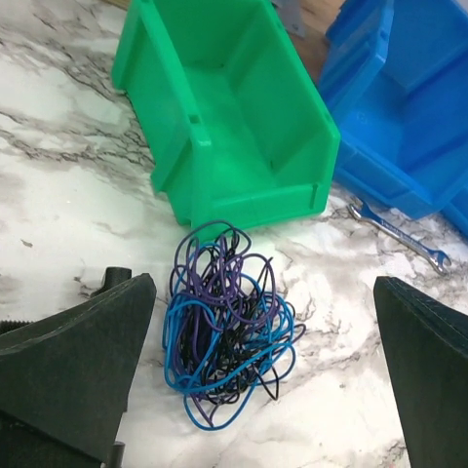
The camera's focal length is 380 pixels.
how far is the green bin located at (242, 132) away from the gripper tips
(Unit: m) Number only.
0.223
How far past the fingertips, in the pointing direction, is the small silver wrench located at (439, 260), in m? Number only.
0.173
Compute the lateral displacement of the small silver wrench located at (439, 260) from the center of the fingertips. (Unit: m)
right: 0.182
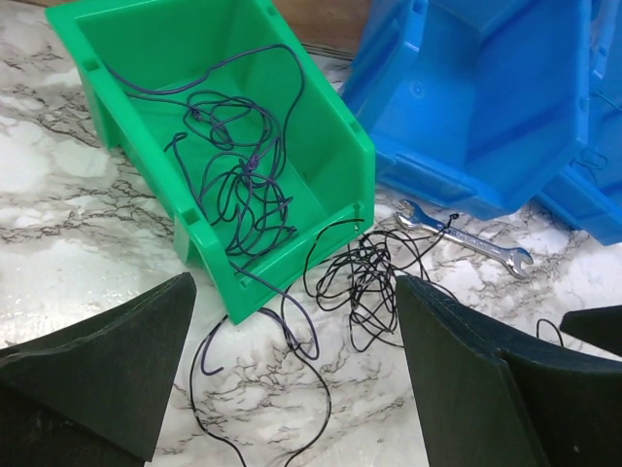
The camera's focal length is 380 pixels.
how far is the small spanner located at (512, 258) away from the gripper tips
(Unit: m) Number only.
0.279
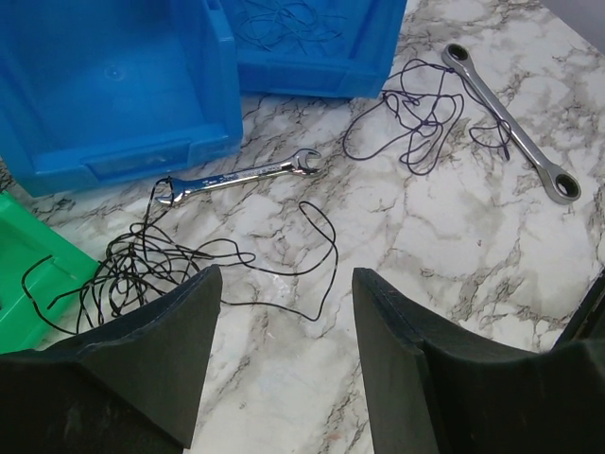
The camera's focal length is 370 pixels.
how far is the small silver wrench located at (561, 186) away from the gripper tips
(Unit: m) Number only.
0.390
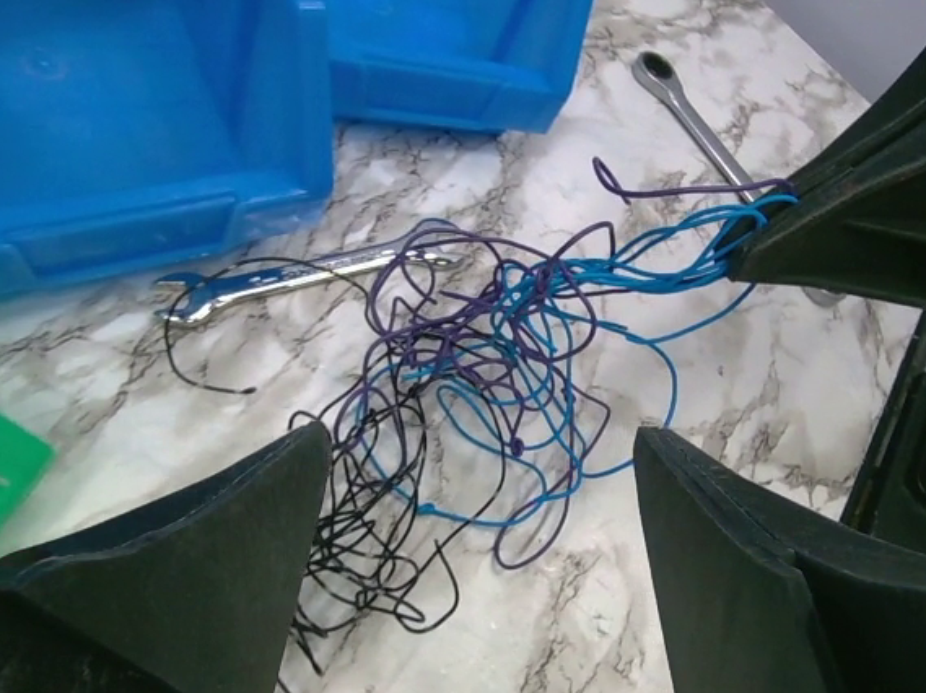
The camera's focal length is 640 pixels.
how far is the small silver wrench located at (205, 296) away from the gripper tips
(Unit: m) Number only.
0.180
